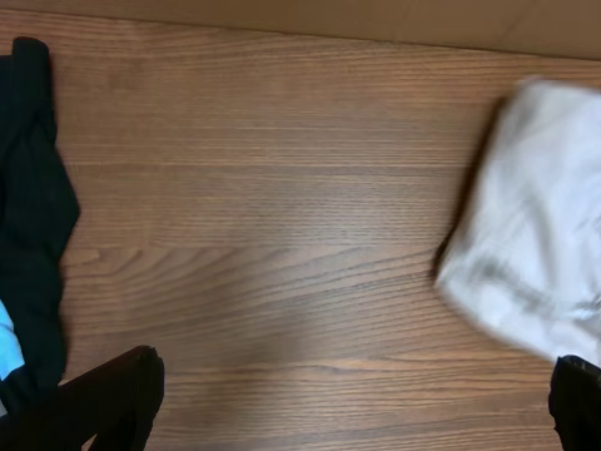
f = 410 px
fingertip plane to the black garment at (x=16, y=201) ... 27.5 centimetres
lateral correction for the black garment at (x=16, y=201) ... left
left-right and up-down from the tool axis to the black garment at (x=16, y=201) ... 31.9 centimetres to the left, then 7.1 centimetres down
